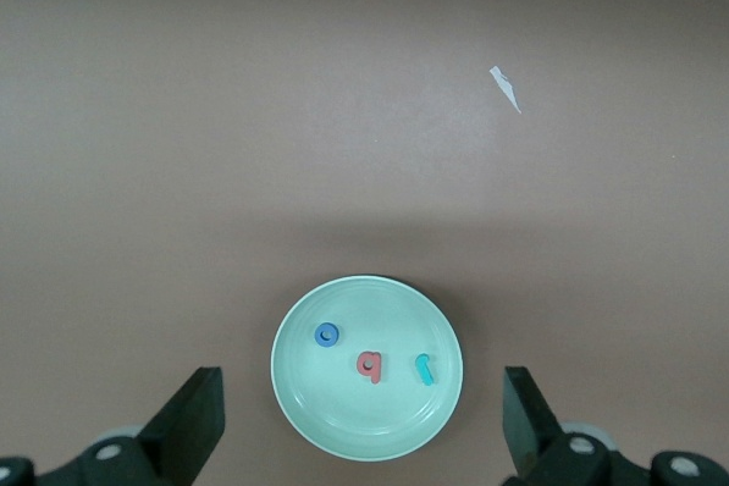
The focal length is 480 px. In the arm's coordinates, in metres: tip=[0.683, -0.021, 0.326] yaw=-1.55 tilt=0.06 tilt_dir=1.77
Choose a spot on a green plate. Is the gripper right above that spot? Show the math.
Green plate: at (293, 401)
Going straight down, the gripper lands at: (405, 225)
Offset right in the picture: about -0.121 m
Offset up in the picture: about -0.184 m
Picture right, in the arm's axes = (cos(yaw), sin(yaw)) = (cos(-1.55), sin(-1.55)) = (0.021, -1.000)
Picture up, in the arm's axes = (-sin(yaw), cos(yaw)) = (1.000, 0.021)
Move = offset right * picture right + offset up * picture up = -0.121 * (0.021, -1.000) + (-0.184) * (1.000, 0.021) = (-0.187, 0.117) m
Goal = tip + move = (0.683, -0.021) + (-0.187, 0.117) = (0.496, 0.096) m
Distance to move = sqrt((-0.187)^2 + 0.117^2) = 0.221 m
Lined up (within 0.02 m)? 0.221 >= 0.02, so no
